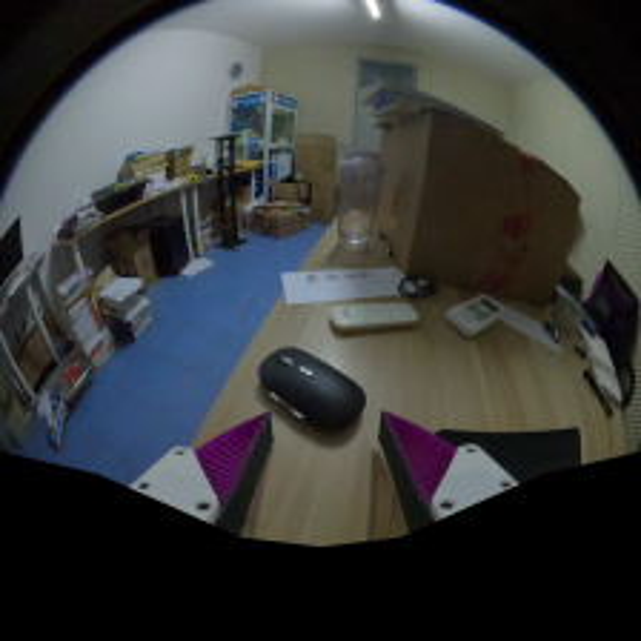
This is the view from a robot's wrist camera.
If the image were flipped so that up becomes down, which side of the blue floor aisle would the dark mouse be on, right or left?
A. left B. right
=> B.
Put a dot at the midpoint of the blue floor aisle and the dark mouse: is the dark mouse to the dot's right or left?
A. left B. right
=> B.
Sorting items by how far they are from the camera, farthest first, does the dark mouse come after the blue floor aisle?
A. no B. yes
=> B.
Using a heat-style depth colormap where near is light and far is dark, would the blue floor aisle or the dark mouse be the lighter patch? Select the blue floor aisle or the dark mouse.
A. the dark mouse B. the blue floor aisle
=> A.
